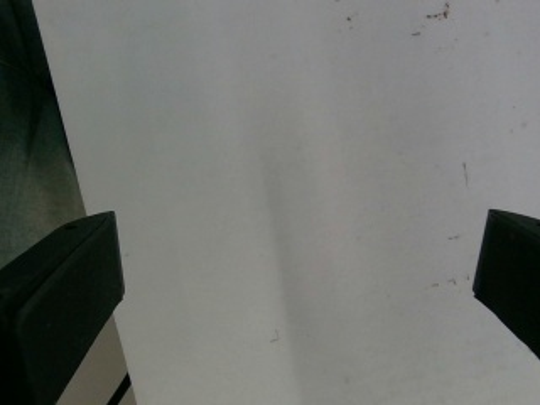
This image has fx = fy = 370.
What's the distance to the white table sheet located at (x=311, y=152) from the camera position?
About 0.227 m.
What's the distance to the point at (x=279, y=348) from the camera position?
About 0.237 m.
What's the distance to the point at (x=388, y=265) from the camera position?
About 0.232 m.
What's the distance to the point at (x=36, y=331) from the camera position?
About 0.060 m.
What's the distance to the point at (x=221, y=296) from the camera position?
About 0.235 m.
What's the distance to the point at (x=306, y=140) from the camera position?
About 0.227 m.
